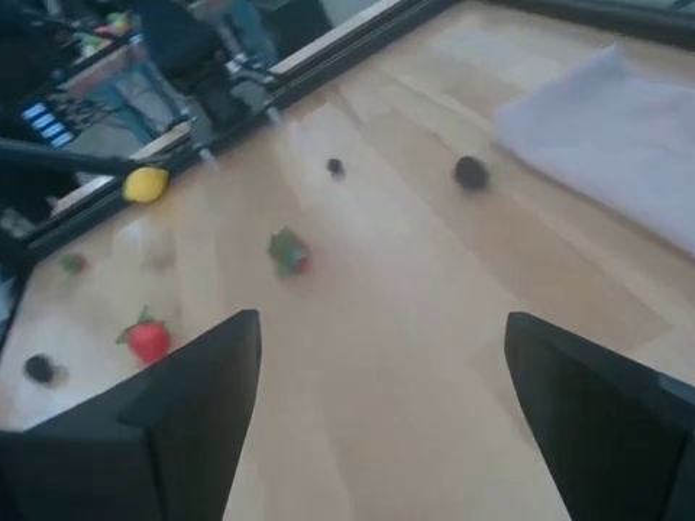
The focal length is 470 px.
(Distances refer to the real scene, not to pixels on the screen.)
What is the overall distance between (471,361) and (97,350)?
1.179 ft

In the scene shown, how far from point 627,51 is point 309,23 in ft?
7.698

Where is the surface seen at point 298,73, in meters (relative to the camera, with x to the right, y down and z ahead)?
(-0.070, -0.272, 0.682)

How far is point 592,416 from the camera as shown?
0.077 metres

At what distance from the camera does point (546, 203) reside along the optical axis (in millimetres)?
333

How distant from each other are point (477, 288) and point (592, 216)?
89mm

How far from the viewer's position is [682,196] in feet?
0.911

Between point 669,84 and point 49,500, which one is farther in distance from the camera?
point 669,84

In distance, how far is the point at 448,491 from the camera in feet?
0.755

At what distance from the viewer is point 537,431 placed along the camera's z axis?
0.094 meters

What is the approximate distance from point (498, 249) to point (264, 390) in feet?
0.618

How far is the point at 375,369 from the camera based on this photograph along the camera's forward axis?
29.9cm

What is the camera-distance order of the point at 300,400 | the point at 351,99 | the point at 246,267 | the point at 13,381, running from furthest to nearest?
the point at 351,99
the point at 13,381
the point at 246,267
the point at 300,400

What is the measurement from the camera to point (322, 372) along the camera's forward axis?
0.315 m

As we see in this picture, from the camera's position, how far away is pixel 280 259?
1.291 feet

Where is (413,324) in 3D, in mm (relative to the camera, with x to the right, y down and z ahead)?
(43, 42, 310)

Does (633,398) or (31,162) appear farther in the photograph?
(31,162)
